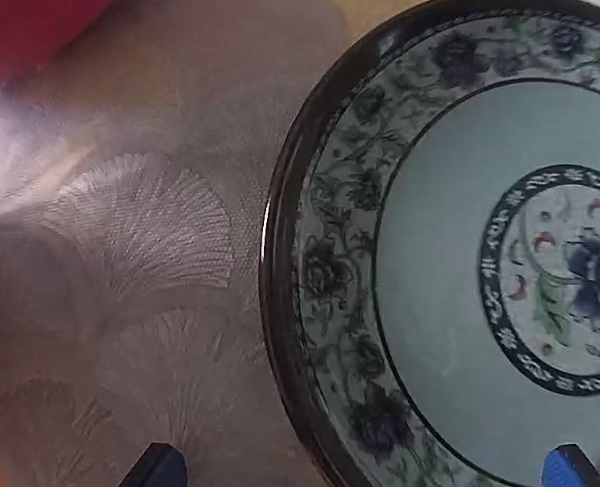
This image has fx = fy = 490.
Prompt: Camera-to-grey fan-patterned cloth @ (113, 263) range (inches)? Reply in plain English.
Response: The grey fan-patterned cloth @ (113, 263) sits about 4.9 inches away.

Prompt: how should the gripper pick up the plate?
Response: gently by the rim, keeping it level

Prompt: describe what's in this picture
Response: A pale green plate with a dark rim and floral decoration sits on a shiny fan-patterned surface, with something red in the top left corner and gripper tips at the bottom edge.

Prompt: How far off is pixel (402, 349) from the grey fan-patterned cloth @ (113, 263) (inches)? Reply in plain English.
Response: Roughly 3.1 inches.

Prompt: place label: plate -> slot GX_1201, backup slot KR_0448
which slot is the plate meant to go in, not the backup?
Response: GX_1201

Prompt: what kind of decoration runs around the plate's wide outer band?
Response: dark flowers and leafy vines

